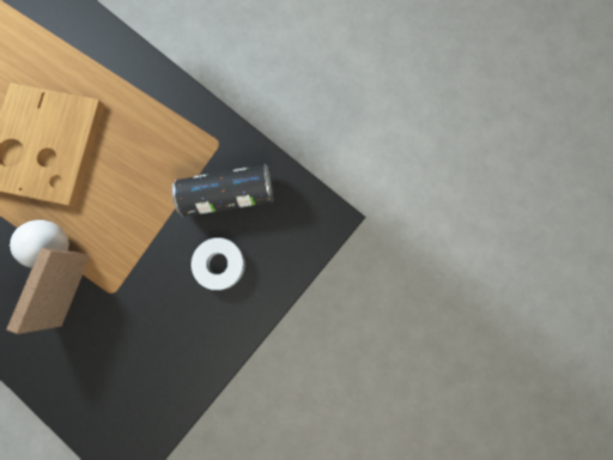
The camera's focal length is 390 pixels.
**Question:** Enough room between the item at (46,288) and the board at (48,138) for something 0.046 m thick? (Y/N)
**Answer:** Y.

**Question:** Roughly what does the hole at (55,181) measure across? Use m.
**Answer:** 0.019 m.

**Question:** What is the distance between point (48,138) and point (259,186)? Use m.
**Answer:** 0.333 m.

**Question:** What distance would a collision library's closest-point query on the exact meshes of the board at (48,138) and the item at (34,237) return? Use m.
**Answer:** 0.031 m.

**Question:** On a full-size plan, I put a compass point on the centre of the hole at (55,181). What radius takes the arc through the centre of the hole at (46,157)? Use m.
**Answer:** 0.040 m.

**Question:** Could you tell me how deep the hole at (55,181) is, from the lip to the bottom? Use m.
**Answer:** 0.006 m.

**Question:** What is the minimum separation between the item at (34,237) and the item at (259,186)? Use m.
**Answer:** 0.163 m.

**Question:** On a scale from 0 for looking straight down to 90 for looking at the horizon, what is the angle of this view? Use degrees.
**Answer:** 8 degrees.

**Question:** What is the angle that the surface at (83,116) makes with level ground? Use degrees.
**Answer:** 0 degrees.

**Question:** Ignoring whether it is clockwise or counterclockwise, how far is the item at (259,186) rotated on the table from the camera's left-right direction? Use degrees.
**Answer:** 9 degrees.

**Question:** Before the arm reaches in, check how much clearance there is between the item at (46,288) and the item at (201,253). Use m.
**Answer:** 0.156 m.

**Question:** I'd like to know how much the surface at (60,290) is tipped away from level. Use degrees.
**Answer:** 90 degrees.

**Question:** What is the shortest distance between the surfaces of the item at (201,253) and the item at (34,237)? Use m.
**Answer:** 0.176 m.

